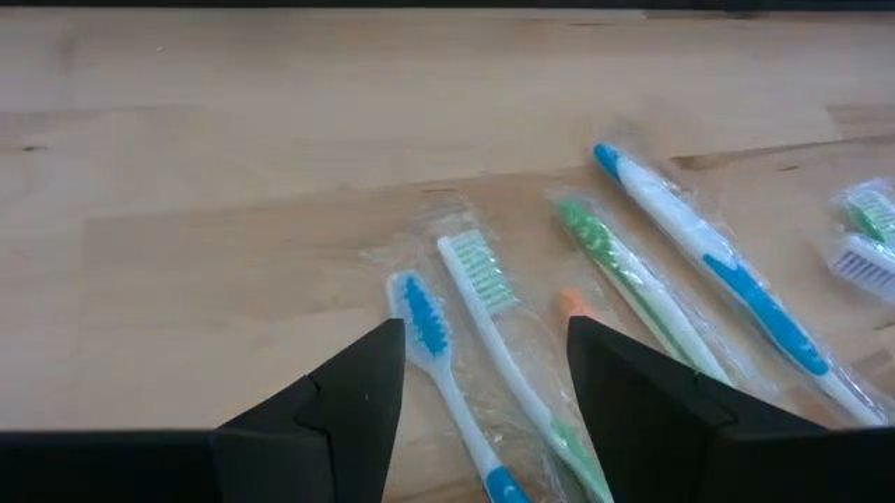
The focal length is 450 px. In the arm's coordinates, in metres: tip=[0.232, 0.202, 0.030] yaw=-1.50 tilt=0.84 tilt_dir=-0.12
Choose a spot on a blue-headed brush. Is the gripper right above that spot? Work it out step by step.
Blue-headed brush: at (423, 320)
Going straight down, the gripper lands at: (454, 373)
Gap right in the picture: about -0.011 m
Gap up in the picture: about 0.015 m
Picture right, in the arm's axes = (cos(yaw), sin(yaw)) = (cos(-1.50), sin(-1.50)) = (0.071, -0.997)
Picture up, in the arm's axes = (-sin(yaw), cos(yaw)) = (0.997, 0.071)
Move = gap right * picture right + gap up * picture up = -0.011 * (0.071, -0.997) + 0.015 * (0.997, 0.071) = (0.014, 0.012) m
Goal = tip + move = (0.232, 0.202) + (0.014, 0.012) = (0.246, 0.214) m
Distance to move = sqrt(0.014^2 + 0.012^2) = 0.018 m
Lined up (within 0.02 m)? 0.018 < 0.02, so yes
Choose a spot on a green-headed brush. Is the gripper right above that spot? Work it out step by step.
Green-headed brush: at (476, 273)
Going straight down, the gripper lands at: (454, 373)
Gap right in the picture: about 0.007 m
Gap up in the picture: about 0.035 m
Picture right, in the arm's axes = (cos(yaw), sin(yaw)) = (cos(-1.50), sin(-1.50)) = (0.071, -0.997)
Picture up, in the arm's axes = (-sin(yaw), cos(yaw)) = (0.997, 0.071)
Move = gap right * picture right + gap up * picture up = 0.007 * (0.071, -0.997) + 0.035 * (0.997, 0.071) = (0.035, -0.004) m
Goal = tip + move = (0.232, 0.202) + (0.035, -0.004) = (0.267, 0.198) m
Distance to move = sqrt(0.035^2 + (-0.004)^2) = 0.035 m
Lined up (within 0.02 m)? 0.035 >= 0.02, so no
